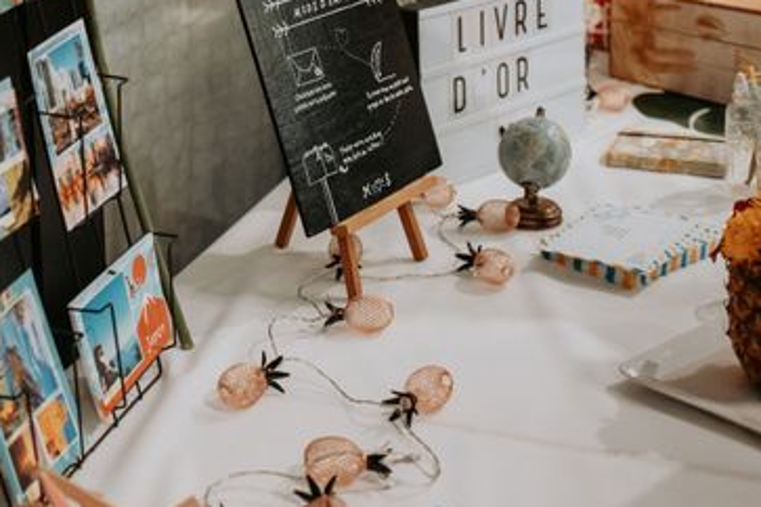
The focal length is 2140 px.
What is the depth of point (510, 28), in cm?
233.7
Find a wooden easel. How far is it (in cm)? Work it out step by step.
Pixel: (359, 223)
Endpoints: (277, 248), (435, 183)
Size in pixels = sqrt((435 - 277)^2 + (248 - 183)^2) = 171 px
True size: about 16.5 cm
Distance = focal length * true size / size in pixels = 2140 * 16.5 / 171 = 206.5 cm
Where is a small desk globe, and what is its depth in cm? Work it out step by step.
Pixel: (535, 166)
Endpoints: (539, 107), (539, 227)
Size in pixels = 227 - 107 = 120 px
True size: about 12.1 cm
Distance = focal length * true size / size in pixels = 2140 * 12.1 / 120 = 215.8 cm
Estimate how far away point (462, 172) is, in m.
2.296
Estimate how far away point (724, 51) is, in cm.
246.8
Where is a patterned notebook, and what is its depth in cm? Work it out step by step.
Pixel: (629, 244)
Endpoints: (541, 250), (718, 239)
Size in pixels = sqrt((718 - 541)^2 + (250 - 239)^2) = 177 px
True size: about 17.0 cm
Distance = focal length * true size / size in pixels = 2140 * 17.0 / 177 = 205.5 cm
